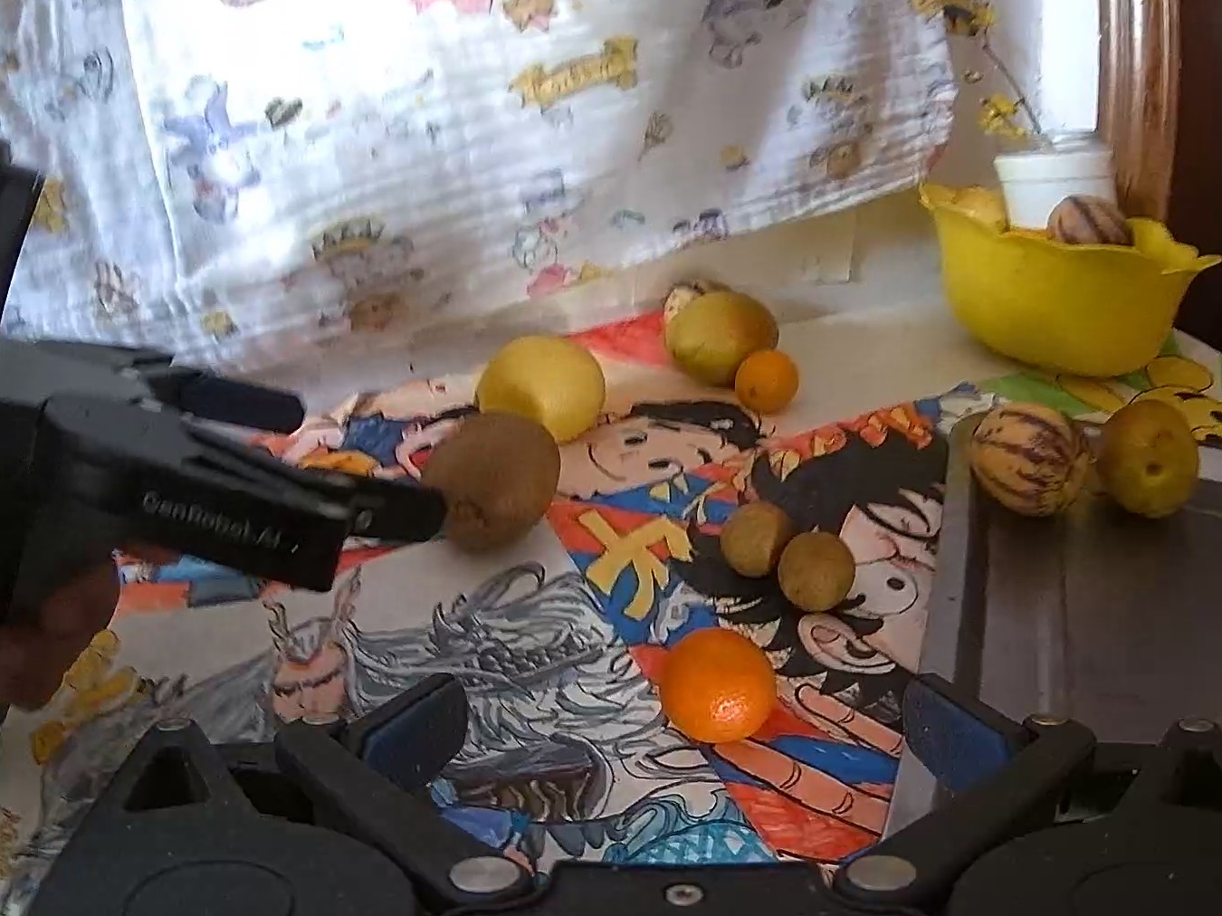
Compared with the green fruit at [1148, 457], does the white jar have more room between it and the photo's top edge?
no
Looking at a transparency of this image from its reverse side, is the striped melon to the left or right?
left
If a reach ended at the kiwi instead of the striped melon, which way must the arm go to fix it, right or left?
right
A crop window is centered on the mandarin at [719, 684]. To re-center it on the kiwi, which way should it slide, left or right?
left
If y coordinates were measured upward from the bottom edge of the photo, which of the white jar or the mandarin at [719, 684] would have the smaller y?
the mandarin
